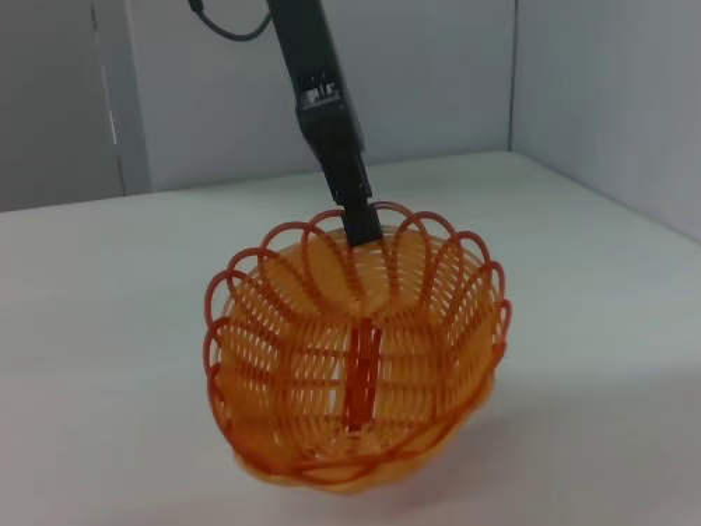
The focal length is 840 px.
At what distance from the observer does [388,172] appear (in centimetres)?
88.4

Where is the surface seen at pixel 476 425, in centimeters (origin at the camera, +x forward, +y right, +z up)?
(45.1, 6.7, -8.7)

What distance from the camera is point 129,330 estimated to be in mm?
571

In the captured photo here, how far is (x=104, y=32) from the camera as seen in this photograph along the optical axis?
1.19 meters

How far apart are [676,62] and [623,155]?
106 millimetres

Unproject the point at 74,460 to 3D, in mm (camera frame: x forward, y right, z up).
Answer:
(438, -140, -101)

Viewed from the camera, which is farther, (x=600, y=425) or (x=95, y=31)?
(x=95, y=31)

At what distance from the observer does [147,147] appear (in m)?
0.83

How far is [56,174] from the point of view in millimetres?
1251

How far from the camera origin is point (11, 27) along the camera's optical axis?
1.15m

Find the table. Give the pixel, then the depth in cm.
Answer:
[621, 421], 44.9 cm

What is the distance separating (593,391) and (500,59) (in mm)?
510

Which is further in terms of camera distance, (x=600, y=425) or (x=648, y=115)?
(x=648, y=115)

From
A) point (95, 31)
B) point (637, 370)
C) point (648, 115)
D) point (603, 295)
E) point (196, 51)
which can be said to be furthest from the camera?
point (95, 31)

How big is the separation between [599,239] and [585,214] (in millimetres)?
59

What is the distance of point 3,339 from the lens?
1.862 feet

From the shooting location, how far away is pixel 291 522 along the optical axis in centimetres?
38.6

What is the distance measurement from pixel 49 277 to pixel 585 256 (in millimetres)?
413
